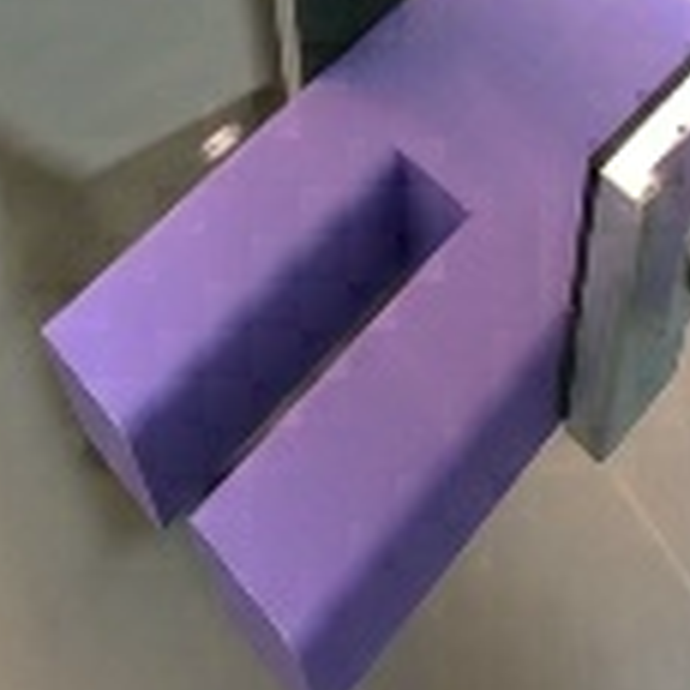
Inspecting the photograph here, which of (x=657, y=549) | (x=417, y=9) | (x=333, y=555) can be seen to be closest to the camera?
(x=333, y=555)

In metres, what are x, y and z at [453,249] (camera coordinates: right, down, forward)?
(0.016, -0.010, 0.136)

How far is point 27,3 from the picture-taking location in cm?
42.7

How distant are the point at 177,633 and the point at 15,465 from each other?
2.89 inches

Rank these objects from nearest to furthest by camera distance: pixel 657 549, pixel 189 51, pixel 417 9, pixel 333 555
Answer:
pixel 333 555
pixel 417 9
pixel 657 549
pixel 189 51

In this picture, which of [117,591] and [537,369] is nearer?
[537,369]

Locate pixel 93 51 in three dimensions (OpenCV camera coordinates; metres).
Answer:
(-0.103, -0.090, 0.402)

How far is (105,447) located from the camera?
0.146 meters

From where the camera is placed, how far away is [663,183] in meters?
0.107

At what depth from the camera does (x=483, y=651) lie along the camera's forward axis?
23.8cm

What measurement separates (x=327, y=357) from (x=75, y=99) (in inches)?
10.35

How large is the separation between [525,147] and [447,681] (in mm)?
126

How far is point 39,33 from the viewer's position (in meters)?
0.414

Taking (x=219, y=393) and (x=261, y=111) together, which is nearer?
(x=219, y=393)

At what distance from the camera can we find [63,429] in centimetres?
29.7

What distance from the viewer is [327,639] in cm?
11.4

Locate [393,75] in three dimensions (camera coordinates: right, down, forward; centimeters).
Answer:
(0.8, -3.3, 15.5)

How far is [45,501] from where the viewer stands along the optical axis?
28.2 cm

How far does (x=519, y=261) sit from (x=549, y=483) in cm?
13.8

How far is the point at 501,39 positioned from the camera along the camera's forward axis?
0.511 ft

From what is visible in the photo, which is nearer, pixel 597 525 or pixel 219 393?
pixel 219 393

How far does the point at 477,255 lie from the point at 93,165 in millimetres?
256

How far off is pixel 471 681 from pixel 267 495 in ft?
0.428
